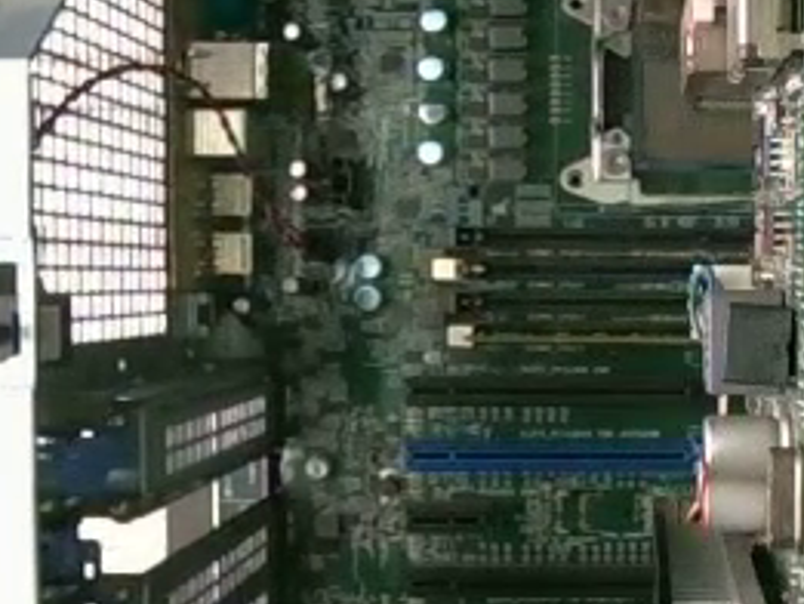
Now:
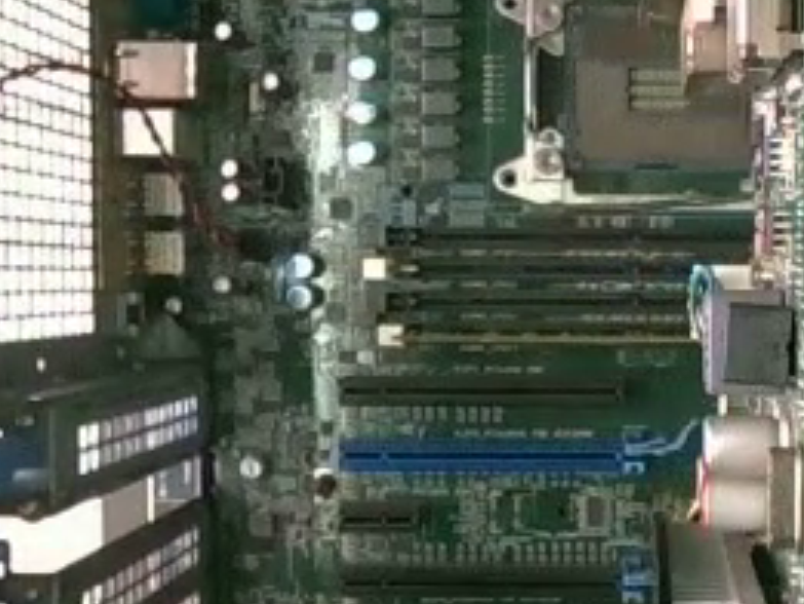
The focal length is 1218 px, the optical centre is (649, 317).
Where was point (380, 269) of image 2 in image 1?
[449, 270]
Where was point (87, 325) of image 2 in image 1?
[161, 325]
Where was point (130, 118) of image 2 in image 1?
[204, 119]
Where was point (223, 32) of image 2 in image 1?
[291, 32]
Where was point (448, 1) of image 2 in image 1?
[515, 1]
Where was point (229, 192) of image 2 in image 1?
[297, 193]
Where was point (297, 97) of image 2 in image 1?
[364, 97]
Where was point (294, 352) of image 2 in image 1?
[361, 353]
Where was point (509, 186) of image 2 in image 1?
[576, 186]
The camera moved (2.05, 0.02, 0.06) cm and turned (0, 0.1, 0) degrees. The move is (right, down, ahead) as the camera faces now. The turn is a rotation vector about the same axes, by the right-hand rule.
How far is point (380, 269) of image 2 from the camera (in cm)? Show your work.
Match in image 1: (449, 270)
Lens distortion: small
With the camera's turn undone = (449, 270) rotated by (0, -0.1, 0) degrees = (447, 270)
Disparity in x = 447 - 380 = 67 px
Pixels from centre = 447 - 649 = -202 px
Depth = (focal length · move right - pixels from centre · move ahead) / disparity = (1218 · 2.05 - (-202) · 0.06) / 67 = (2496.9 - (-12.12)) / 67 = 2509.02 / 67 = 37.4 cm
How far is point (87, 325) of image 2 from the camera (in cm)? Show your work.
Match in image 1: (161, 325)
Lens distortion: small
With the camera's turn undone = (161, 325) rotated by (0, -0.1, 0) degrees = (159, 325)
Disparity in x = 159 - 87 = 72 px
Pixels from centre = 159 - 649 = -490 px
Depth = (focal length · move right - pixels from centre · move ahead) / disparity = (1218 · 2.05 - (-490) · 0.06) / 72 = (2496.9 - (-29.4)) / 72 = 2526.3 / 72 = 35.1 cm
